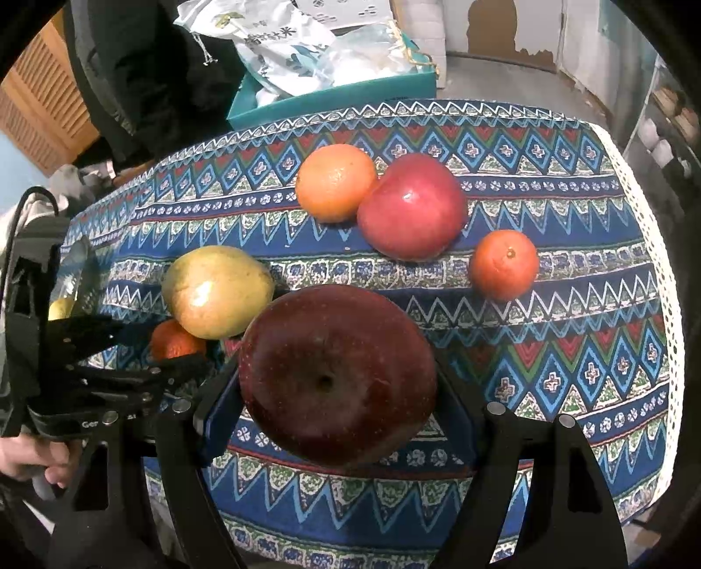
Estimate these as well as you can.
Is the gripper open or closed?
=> Partly open, around a fruit
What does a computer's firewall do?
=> A firewall monitors network traffic and blocks connections that its rules don't allow.
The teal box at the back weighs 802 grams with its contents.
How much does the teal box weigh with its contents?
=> The teal box weighs 802 grams with its contents.
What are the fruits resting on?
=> A table with a patterned blue cloth
The point at (190, 153) and the large dark red apple located at (337, 376): distance?
=> Just about 0.353 metres.
Say whether the large dark red apple located at (337, 376) sits closer to the lens than the small orange located at (175, 343) does. Reply YES or NO.
=> YES.
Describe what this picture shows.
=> A black gripper has its jaws around a large dark red fruit, with several other red, orange and yellow fruits nearby.
